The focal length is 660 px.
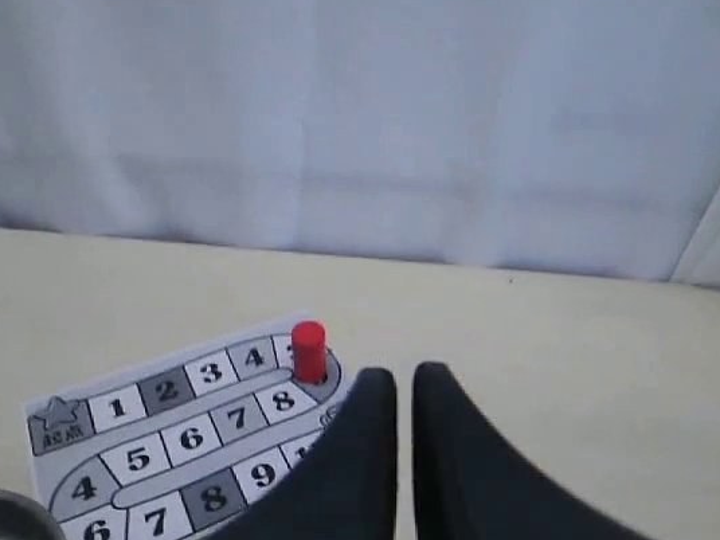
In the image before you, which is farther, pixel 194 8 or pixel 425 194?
pixel 425 194

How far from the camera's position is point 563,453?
2.039ft

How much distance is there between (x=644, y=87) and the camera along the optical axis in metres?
0.679

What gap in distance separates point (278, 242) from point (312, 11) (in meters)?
0.302

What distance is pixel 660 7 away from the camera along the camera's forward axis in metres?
0.627

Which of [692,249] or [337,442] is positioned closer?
[337,442]

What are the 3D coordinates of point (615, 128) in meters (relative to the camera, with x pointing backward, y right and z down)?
(-0.711, 0.277, -0.153)

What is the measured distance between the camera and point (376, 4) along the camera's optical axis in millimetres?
651

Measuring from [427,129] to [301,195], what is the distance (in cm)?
17.7

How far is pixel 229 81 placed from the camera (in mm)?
720

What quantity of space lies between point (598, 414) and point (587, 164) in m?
0.277

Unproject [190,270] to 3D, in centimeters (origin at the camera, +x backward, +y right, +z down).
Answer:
(-81.7, -20.7, 0.1)

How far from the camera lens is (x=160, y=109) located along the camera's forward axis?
29.61 inches

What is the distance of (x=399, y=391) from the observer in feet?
2.211

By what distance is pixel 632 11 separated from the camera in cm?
63.2

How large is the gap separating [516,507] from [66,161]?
84.2 cm

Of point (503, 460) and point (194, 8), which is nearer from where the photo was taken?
point (503, 460)

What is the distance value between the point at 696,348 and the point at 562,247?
0.188 metres

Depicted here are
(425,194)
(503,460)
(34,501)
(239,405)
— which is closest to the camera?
(503,460)

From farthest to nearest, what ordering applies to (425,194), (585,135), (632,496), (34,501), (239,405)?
(425,194) > (585,135) > (239,405) > (632,496) > (34,501)

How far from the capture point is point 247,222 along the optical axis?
33.10 inches

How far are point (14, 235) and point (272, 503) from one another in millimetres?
899

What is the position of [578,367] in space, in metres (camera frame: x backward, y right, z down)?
(-0.709, 0.234, 0.105)
